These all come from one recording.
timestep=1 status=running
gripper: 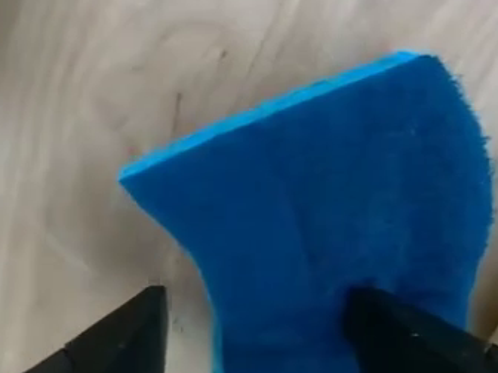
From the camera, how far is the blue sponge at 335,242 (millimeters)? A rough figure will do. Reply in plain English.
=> I'd estimate 105 mm.
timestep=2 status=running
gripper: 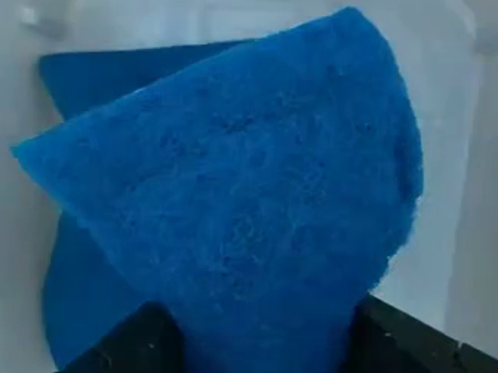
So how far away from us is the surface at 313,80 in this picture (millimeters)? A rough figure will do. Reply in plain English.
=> Roughly 81 mm.
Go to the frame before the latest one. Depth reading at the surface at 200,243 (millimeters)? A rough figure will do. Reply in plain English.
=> Its depth is about 100 mm.
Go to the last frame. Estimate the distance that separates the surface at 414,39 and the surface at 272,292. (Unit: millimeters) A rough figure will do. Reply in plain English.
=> About 113 mm apart.
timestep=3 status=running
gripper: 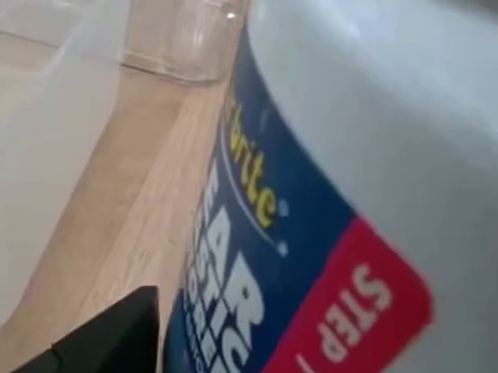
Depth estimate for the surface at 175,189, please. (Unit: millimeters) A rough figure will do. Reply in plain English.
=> It's roughly 260 mm from the lens.
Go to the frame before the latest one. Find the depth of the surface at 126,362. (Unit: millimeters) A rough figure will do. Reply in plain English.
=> The camera is 66 mm from the surface at 126,362.
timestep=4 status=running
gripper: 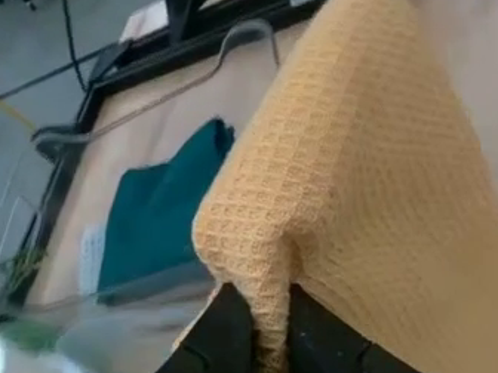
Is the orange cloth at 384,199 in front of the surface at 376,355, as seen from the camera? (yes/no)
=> No.
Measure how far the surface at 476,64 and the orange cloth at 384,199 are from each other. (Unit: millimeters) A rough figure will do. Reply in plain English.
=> Around 288 mm, point to point.
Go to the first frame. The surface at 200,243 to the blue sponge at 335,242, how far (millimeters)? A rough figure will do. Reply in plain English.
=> Somewhere around 29 mm.
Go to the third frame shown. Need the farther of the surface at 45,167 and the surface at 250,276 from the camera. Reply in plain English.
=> The farther one is the surface at 45,167.
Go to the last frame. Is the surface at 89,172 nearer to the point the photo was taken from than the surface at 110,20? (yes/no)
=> Yes.
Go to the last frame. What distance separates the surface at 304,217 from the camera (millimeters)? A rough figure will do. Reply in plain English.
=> Depth: 101 mm.
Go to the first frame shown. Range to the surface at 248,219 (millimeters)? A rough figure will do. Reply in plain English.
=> The depth is 101 mm.
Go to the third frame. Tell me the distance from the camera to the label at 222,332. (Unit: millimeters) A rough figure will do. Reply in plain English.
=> The depth is 64 mm.
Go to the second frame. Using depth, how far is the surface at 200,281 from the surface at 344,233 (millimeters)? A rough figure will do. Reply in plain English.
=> I get 26 mm.
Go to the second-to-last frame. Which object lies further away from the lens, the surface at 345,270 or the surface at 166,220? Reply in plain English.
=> The surface at 166,220 sits farther back.
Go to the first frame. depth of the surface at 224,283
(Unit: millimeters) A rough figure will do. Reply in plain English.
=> Close to 103 mm.
